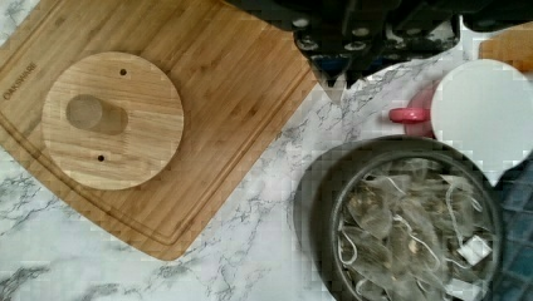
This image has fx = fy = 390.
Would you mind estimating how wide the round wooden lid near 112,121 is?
My estimate is 13.9 cm.
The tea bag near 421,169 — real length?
That's around 3.1 cm.
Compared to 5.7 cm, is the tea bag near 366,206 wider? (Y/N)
N
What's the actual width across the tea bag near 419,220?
I'd say 1.6 cm.
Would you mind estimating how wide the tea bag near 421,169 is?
About 1.9 cm, judging by the image.
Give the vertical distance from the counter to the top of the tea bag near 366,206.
Its top is 14.8 cm up.
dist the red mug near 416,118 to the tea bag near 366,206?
My estimate is 12.8 cm.
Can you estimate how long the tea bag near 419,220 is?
4.7 cm end to end.
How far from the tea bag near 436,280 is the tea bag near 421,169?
Around 8.4 cm, point to point.
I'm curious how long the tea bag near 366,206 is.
Estimated 3.8 cm.
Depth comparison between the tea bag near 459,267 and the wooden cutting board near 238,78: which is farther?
The more distant is the wooden cutting board.
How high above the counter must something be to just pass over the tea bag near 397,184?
It reaches 15.0 cm.
